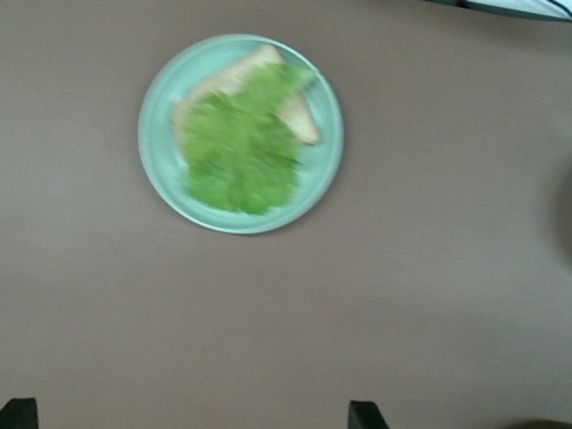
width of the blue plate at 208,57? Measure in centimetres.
20 cm
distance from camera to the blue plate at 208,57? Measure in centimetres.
52 cm
